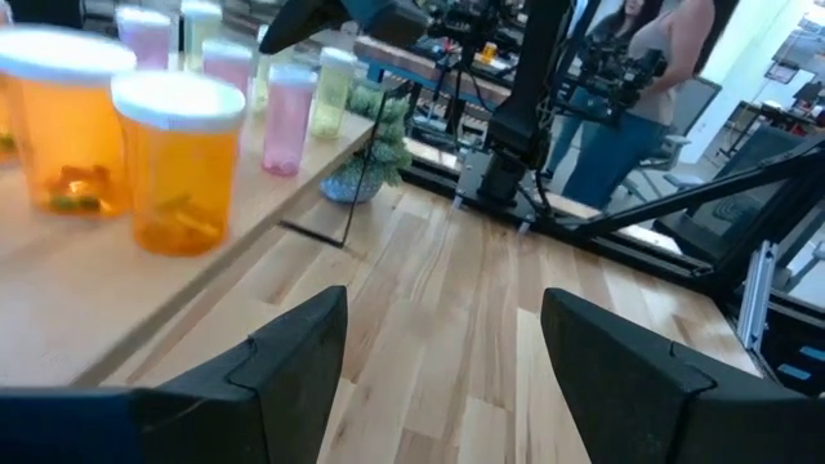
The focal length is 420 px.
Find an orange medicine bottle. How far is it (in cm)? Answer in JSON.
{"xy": [61, 62], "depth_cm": 14.8}
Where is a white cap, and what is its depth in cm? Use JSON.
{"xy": [182, 102], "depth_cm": 15.0}
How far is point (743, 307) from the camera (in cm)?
57.6
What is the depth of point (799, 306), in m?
0.649
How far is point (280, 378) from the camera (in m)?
0.065
